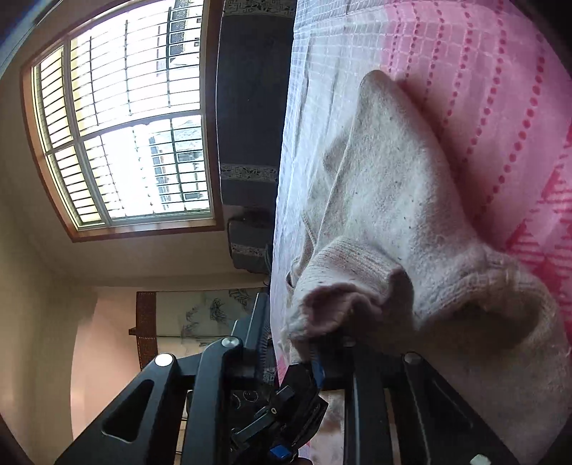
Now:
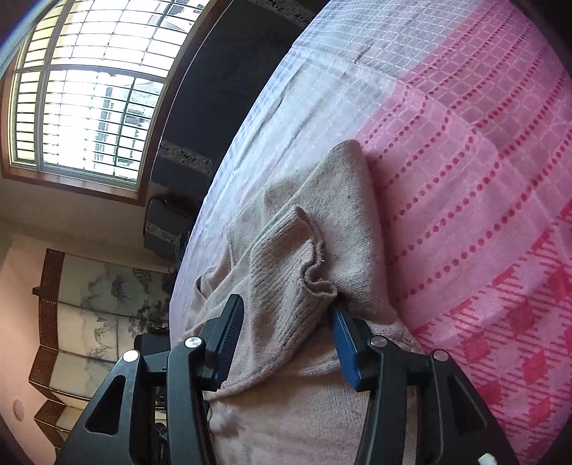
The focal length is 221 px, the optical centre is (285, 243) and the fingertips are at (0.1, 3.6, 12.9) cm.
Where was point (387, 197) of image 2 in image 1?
[431, 106]
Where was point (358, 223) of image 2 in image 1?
[409, 137]
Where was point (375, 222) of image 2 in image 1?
[426, 130]
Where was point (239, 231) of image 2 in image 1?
[312, 210]
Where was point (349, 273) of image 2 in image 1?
[415, 193]
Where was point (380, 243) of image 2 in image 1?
[439, 149]
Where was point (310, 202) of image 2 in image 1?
[361, 144]
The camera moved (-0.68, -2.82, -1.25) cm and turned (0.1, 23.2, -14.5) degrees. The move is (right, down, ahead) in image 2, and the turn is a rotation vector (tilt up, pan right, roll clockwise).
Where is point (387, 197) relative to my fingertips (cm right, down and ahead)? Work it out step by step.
Match in image 1: (431, 106)
Lens distortion: too large to triangulate
Depth by eye ≈ 12.1 cm
Right of the camera ≈ 6.2 cm
Down from the camera ≈ -2.8 cm
Offset = (right, down, depth) - fingertips = (6.2, -2.8, 12.1) - (0.1, 3.6, 12.9) = (6.1, -6.4, -0.8) cm
Would the fingertips close on that exact spot? no
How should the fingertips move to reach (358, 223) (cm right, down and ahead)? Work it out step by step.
Match in image 1: (409, 137)
Lens distortion: too large to triangulate
Depth by eye ≈ 11.6 cm
Right of the camera ≈ 4.0 cm
Down from the camera ≈ -1.1 cm
Offset = (right, down, depth) - fingertips = (4.0, -1.1, 11.6) - (0.1, 3.6, 12.9) = (3.9, -4.7, -1.3) cm
Would the fingertips close on that exact spot? no
